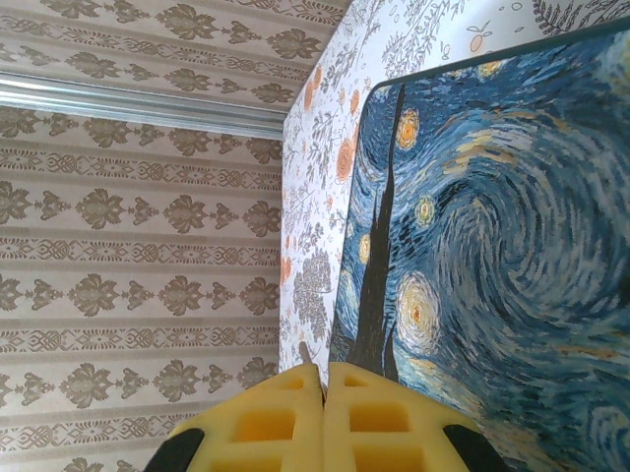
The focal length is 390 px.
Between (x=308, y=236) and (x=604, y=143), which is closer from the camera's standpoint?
(x=604, y=143)

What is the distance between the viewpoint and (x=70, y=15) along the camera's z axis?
463 mm

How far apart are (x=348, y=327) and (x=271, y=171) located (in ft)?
1.997

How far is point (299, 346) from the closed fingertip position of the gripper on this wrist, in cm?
41.7

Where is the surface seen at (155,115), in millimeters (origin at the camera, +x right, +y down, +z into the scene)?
(-283, -209, 663)

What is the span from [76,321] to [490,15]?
677mm

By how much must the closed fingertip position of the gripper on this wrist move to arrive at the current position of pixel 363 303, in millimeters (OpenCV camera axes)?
(16, -10, 51)

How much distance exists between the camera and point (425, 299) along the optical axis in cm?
11.5

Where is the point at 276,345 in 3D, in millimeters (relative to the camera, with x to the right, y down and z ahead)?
(-76, 199, 697)

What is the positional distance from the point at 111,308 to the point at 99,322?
0.027m

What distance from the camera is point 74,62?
56.1 cm

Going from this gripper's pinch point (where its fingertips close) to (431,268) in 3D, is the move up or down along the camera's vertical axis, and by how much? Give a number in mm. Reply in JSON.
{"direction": "up", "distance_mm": 26}

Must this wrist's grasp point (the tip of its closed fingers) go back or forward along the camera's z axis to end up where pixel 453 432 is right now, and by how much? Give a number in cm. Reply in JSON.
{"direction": "back", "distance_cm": 3.2}

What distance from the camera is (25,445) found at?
57.0cm

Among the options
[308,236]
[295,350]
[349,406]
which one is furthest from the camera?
[295,350]

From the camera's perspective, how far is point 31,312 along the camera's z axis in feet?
1.937

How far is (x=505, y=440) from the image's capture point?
0.090 meters

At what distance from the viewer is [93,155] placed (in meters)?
0.641

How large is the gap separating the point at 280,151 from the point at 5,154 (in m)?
0.446

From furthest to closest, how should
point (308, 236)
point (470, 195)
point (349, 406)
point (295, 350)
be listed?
point (295, 350)
point (308, 236)
point (470, 195)
point (349, 406)

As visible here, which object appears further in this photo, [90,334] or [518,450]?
[90,334]

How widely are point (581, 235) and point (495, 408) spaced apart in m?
0.046

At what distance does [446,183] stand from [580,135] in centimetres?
3.6

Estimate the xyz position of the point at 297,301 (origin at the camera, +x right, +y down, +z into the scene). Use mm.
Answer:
(-27, 88, 516)

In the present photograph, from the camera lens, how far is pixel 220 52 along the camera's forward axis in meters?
0.537

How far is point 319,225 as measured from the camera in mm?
441
